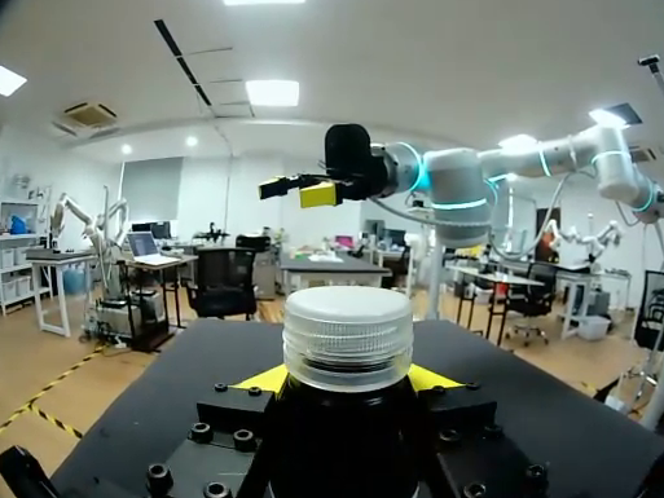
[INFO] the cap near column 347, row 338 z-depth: 79 millimetres.
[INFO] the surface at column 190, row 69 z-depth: 1688 millimetres.
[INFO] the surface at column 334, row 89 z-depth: 2227 millimetres.
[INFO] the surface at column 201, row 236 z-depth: 3098 millimetres.
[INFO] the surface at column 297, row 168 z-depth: 3878 millimetres.
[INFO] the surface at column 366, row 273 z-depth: 1626 millimetres.
